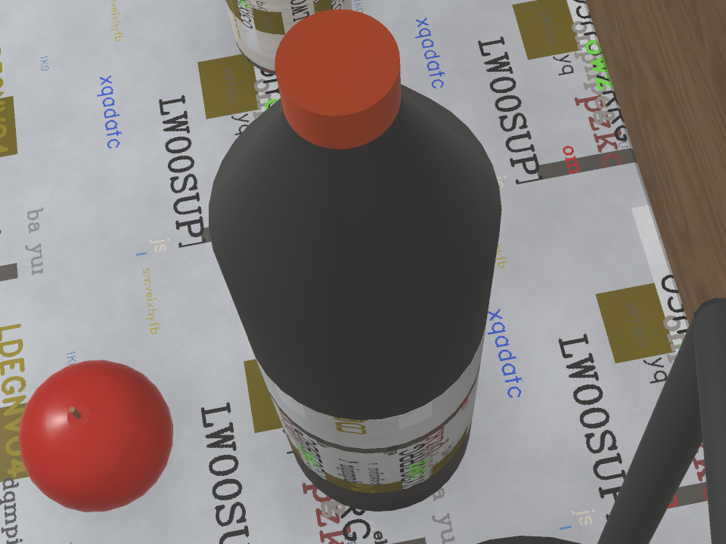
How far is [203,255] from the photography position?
0.604 meters

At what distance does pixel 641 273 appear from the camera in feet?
1.933

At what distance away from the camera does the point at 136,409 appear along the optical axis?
20.27 inches

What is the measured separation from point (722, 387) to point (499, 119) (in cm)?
44.1

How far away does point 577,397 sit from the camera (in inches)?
22.27

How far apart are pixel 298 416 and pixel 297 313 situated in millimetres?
109

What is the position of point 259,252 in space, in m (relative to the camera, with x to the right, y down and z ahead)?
(-0.029, -0.005, 0.327)

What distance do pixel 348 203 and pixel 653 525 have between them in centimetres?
11.1

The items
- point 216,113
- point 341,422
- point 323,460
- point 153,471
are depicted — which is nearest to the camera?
point 341,422

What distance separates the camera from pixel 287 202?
12.20 inches

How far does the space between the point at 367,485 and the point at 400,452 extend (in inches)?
2.07

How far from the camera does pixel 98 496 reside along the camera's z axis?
0.511m

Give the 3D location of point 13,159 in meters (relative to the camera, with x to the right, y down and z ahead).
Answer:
(-0.188, -0.060, 0.631)

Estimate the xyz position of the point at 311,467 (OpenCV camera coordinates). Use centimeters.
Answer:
(-2.2, 8.5, 51.0)

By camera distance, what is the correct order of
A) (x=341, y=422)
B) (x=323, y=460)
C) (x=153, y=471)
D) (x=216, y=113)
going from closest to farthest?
(x=341, y=422), (x=323, y=460), (x=153, y=471), (x=216, y=113)

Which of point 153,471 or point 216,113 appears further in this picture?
point 216,113

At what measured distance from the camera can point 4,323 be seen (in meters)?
0.594

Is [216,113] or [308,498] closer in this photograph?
[308,498]

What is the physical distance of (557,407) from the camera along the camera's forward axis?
56.4 cm

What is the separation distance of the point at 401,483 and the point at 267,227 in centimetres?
21.1

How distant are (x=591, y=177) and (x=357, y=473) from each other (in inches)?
8.76

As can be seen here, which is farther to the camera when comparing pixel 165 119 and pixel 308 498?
pixel 165 119

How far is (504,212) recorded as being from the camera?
0.606 metres
